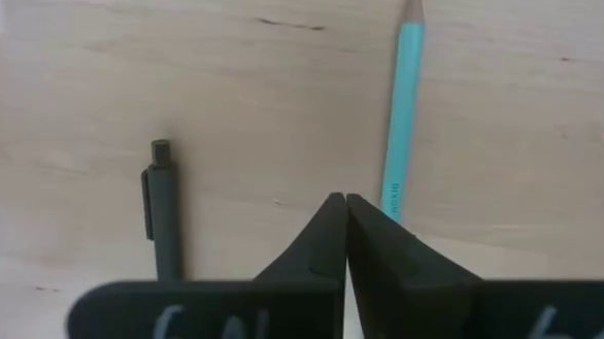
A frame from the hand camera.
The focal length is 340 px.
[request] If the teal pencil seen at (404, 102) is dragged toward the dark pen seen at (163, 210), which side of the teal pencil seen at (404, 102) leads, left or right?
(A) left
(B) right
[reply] (A) left
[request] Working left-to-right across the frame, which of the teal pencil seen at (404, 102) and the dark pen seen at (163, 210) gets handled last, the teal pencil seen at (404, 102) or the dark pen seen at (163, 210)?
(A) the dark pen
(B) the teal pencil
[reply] (B) the teal pencil
